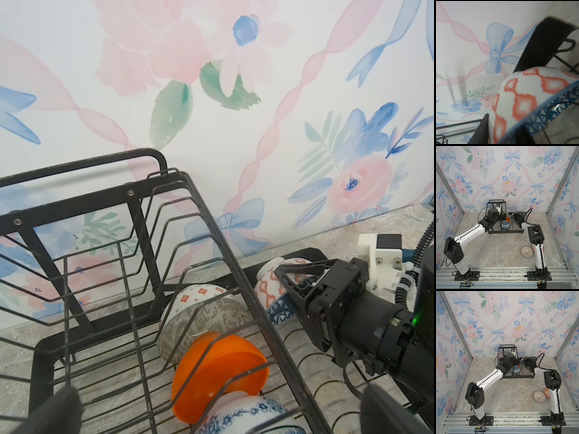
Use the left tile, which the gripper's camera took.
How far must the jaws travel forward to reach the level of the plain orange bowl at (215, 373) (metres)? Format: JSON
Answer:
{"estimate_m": 0.148}
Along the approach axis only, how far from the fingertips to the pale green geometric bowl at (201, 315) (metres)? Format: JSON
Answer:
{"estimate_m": 0.194}
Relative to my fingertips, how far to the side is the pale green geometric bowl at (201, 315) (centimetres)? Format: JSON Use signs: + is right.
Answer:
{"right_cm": -1.9}
